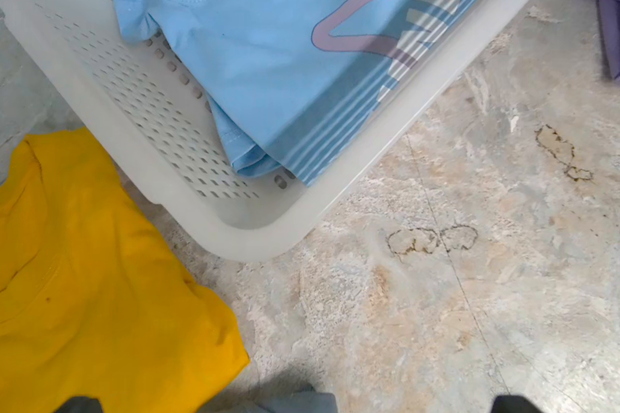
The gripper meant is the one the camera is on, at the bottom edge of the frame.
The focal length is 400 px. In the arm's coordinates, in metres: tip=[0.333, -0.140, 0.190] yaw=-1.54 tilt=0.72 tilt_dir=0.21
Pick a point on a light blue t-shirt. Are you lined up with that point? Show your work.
Light blue t-shirt: pixel (299, 3)
Spot straight below the gripper: (339, 330)
Gap right in the image ≈ -0.021 m
Gap up in the image ≈ 0.212 m
Image right, in the arm's axes = (cos(yaw), sin(yaw)) = (cos(-1.54), sin(-1.54)) = (0.031, -1.000)
Image up, in the arm's axes = (-sin(yaw), cos(yaw)) = (1.000, 0.031)
Move = gap right × image right + gap up × image up = -0.021 × (0.031, -1.000) + 0.212 × (1.000, 0.031) = (0.211, 0.028) m
Target = tip + move = (0.333, -0.140) + (0.211, 0.028) = (0.544, -0.112) m
Distance to move = √(0.211² + 0.028²) = 0.213 m
Lined up (within 0.02 m)? 0.213 ≥ 0.02, so no
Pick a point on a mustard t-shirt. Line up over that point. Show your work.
Mustard t-shirt: pixel (35, 309)
Spot straight below the gripper: (339, 330)
Gap right in the image ≈ -0.215 m
Gap up in the image ≈ 0.013 m
Image right, in the arm's axes = (cos(yaw), sin(yaw)) = (cos(-1.54), sin(-1.54)) = (0.031, -1.000)
Image up, in the arm's axes = (-sin(yaw), cos(yaw)) = (1.000, 0.031)
Move = gap right × image right + gap up × image up = -0.215 × (0.031, -1.000) + 0.013 × (1.000, 0.031) = (0.006, 0.215) m
Target = tip + move = (0.333, -0.140) + (0.006, 0.215) = (0.339, 0.075) m
Distance to move = √(0.006² + 0.215²) = 0.215 m
Lined up before moving (within 0.02 m)? 0.215 ≥ 0.02, so no
